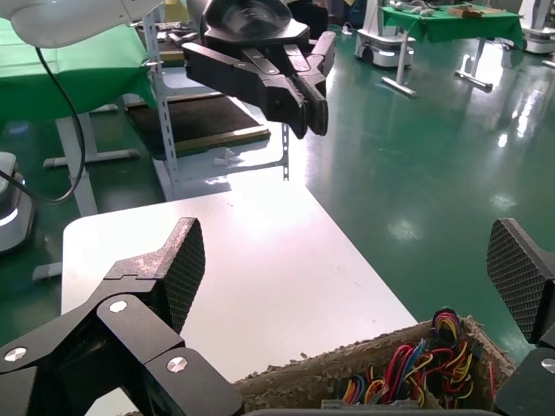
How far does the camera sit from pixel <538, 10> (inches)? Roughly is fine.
About 194 inches.
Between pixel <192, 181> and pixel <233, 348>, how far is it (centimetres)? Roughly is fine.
About 111 centimetres.
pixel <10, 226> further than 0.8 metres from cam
Yep.
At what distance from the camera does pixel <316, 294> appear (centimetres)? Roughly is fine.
About 82 centimetres.
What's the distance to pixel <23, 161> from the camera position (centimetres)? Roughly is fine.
About 262 centimetres.
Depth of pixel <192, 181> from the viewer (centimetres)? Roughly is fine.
About 175 centimetres.
